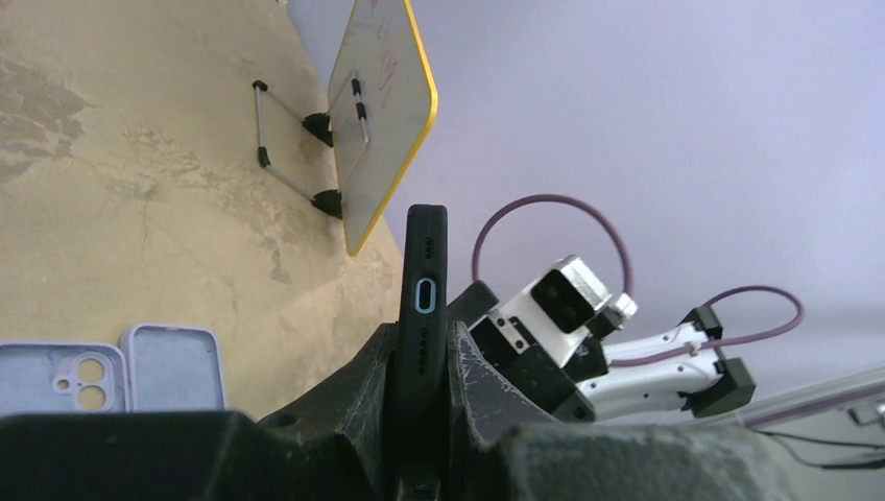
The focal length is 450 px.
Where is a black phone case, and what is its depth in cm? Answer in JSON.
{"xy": [419, 359], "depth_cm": 10.5}
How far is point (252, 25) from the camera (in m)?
0.667
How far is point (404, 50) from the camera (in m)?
0.476
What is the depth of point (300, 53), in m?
0.787
